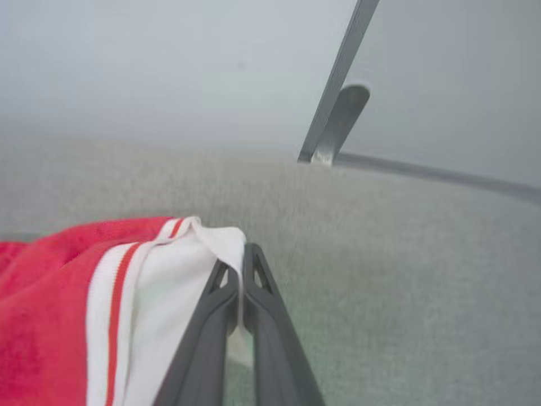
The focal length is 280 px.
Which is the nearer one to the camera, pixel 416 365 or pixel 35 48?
pixel 416 365

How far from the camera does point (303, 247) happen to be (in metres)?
0.199

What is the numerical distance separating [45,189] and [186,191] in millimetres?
103

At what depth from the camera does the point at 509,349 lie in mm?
202

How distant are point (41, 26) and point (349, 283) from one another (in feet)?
1.246

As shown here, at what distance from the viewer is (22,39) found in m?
0.265

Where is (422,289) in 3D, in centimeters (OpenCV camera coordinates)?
(10.5, 6.0, 20.5)

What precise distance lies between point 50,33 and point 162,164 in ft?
0.709

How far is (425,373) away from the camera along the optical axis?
0.595 feet

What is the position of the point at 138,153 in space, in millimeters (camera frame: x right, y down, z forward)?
(-107, -40, 215)

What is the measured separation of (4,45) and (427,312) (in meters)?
0.481

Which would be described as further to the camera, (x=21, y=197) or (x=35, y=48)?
(x=35, y=48)

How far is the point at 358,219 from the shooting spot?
0.220 meters

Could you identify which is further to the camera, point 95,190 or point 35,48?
point 35,48

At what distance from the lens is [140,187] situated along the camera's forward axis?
19.9 cm

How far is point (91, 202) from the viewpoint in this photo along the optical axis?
0.611 ft

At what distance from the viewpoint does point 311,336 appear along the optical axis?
0.572 feet

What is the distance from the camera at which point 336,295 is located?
18.9cm

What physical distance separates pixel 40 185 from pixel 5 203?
2.6 centimetres

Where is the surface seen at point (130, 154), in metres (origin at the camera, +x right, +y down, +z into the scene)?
(-0.113, -0.039, 0.213)
